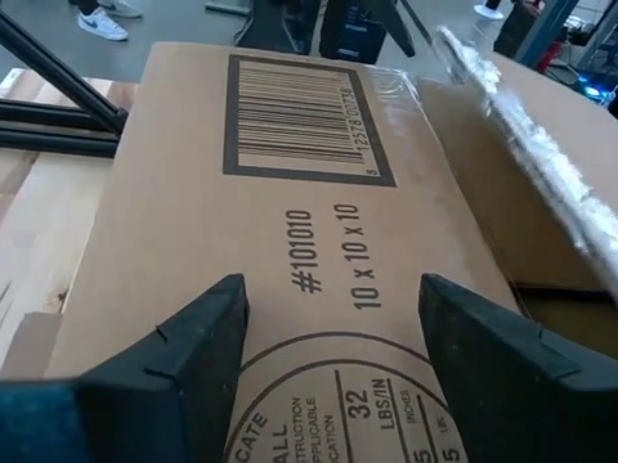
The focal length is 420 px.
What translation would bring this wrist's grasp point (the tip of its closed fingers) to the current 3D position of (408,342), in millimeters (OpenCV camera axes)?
(20, 13, 9)

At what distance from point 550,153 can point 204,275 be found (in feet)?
0.451

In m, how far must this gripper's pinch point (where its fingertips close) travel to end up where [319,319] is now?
0.013

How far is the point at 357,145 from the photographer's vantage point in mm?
183

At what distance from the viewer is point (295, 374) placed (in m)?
0.107

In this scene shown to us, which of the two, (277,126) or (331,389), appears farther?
(277,126)

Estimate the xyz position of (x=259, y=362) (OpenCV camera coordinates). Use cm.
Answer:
(-1.3, 3.4, 10.8)

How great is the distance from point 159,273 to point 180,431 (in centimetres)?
7.0

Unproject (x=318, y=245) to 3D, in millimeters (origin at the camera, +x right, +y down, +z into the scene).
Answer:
(3, 4, 139)

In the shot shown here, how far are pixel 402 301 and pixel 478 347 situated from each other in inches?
1.92

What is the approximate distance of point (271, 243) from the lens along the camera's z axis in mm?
136

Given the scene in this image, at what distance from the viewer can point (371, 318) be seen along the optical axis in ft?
0.402

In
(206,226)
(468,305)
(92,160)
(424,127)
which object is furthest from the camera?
(92,160)

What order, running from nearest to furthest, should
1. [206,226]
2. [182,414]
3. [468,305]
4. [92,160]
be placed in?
[182,414] < [468,305] < [206,226] < [92,160]

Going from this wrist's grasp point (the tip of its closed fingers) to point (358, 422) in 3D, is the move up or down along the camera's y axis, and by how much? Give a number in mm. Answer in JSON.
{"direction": "down", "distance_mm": 27}

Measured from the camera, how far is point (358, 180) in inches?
6.58

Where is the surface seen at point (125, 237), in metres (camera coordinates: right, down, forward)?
(-0.058, 0.002, 0.130)

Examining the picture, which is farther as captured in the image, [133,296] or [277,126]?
[277,126]

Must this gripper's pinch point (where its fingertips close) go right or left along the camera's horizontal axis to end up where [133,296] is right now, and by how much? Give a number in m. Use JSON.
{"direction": "left", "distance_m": 0.058}

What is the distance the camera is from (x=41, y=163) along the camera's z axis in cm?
46.8

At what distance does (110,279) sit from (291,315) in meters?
0.053

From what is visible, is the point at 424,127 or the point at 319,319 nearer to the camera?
the point at 319,319

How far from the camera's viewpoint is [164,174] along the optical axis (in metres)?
0.152

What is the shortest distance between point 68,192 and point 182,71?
12.60 inches

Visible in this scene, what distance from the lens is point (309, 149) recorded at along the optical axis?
17.5cm

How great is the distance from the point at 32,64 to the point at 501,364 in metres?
0.506

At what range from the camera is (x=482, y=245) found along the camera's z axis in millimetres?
155
